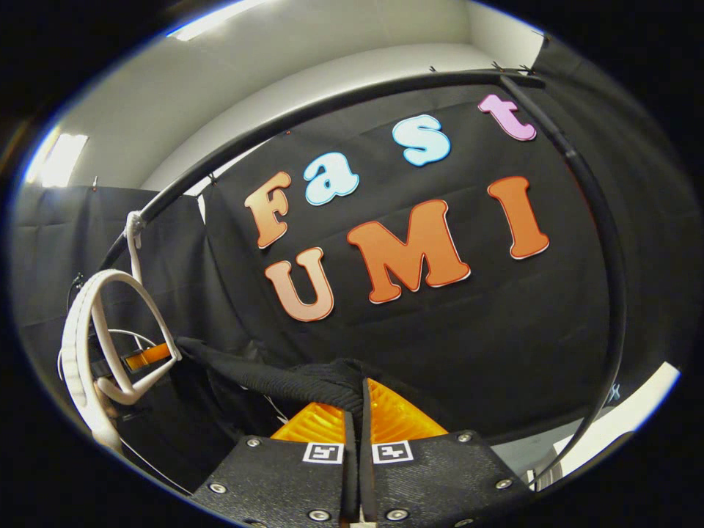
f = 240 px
1. Can you tell how far the black rail at <324, 103> is from the camera?
155 mm
2. What's the depth to pixel <271, 262>?
1034 mm
3. From the black rail at <324, 103>, how far is pixel <372, 321>?
830 mm
